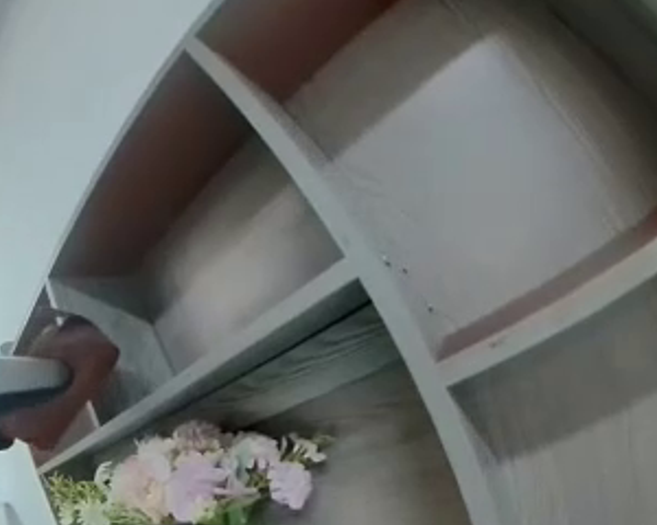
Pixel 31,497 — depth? 64.9 cm.
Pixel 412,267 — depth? 29.9 cm.
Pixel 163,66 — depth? 24.4 cm.
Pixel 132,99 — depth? 46.0 cm.
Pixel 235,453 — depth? 27.0 cm.
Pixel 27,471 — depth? 65.5 cm.
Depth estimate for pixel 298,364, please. 31.5 cm.
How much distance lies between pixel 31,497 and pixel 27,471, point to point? 13.1 cm.
